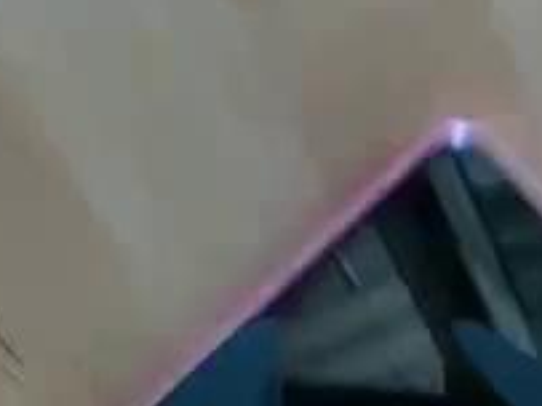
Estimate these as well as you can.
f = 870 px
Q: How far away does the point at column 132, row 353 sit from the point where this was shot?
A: 19.5 centimetres.
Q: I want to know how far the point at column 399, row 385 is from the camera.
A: 19.7 centimetres.
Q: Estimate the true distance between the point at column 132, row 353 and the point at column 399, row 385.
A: 6.1 centimetres.
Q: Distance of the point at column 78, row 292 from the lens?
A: 18.9 centimetres.
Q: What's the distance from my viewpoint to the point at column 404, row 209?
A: 18.5 centimetres.
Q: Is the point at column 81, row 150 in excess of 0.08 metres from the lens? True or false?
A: True.
